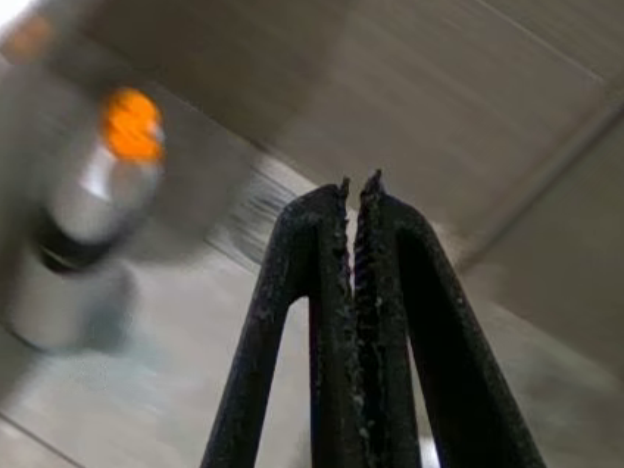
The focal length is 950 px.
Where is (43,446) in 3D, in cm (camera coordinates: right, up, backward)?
(-20.5, -16.1, -70.1)

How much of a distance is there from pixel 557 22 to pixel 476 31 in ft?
0.20

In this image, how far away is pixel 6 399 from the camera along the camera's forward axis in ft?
2.32

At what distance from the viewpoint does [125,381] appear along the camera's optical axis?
75.3 centimetres

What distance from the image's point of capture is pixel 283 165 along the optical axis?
0.93 meters

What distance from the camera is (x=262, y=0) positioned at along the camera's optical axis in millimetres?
791

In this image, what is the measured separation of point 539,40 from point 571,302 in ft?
0.88

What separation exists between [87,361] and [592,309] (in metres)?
0.45

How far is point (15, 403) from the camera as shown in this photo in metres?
0.71

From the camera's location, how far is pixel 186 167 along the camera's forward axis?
2.906ft

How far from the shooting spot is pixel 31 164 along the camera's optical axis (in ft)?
2.41

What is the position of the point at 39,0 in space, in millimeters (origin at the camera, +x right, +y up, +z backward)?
(-114, 97, -390)

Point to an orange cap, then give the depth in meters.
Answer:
[133,127], 0.546 meters

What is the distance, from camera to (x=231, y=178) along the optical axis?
899 millimetres
